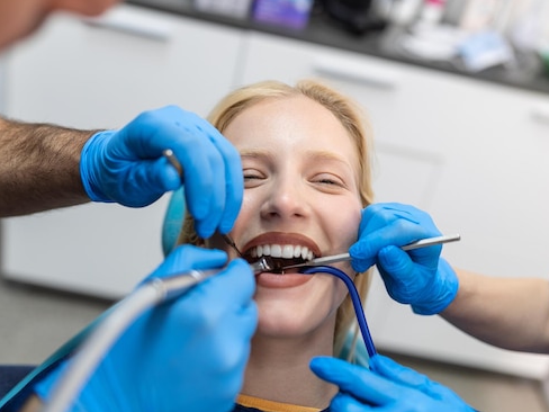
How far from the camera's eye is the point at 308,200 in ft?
3.85

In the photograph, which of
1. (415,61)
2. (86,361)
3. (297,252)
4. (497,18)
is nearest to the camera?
(86,361)

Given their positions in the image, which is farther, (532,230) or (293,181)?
(532,230)

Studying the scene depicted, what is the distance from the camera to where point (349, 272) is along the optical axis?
1235mm

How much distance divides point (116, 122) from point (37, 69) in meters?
0.27

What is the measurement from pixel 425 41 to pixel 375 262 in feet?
4.03

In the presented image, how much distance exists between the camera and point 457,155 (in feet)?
7.09

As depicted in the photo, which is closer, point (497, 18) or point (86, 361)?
point (86, 361)

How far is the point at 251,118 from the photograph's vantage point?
1.26m

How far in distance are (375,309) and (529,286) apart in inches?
37.6

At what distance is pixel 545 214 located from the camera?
2237 millimetres

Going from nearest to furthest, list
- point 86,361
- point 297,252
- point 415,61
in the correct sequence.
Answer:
point 86,361
point 297,252
point 415,61

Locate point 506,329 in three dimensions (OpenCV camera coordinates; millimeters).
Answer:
(467, 248, 1416)

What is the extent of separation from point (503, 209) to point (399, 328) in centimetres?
56

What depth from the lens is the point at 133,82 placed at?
6.77ft

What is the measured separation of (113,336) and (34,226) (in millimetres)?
1809

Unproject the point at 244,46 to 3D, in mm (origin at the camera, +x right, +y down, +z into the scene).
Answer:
(-86, -460, 2021)

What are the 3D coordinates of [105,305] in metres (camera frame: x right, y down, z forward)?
(-0.63, 0.37, 2.60)

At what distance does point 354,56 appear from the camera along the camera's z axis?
2.04 metres

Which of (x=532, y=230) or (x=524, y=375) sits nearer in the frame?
(x=532, y=230)

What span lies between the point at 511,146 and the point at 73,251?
4.80ft

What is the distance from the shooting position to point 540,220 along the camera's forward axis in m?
2.24

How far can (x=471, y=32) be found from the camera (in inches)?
93.5
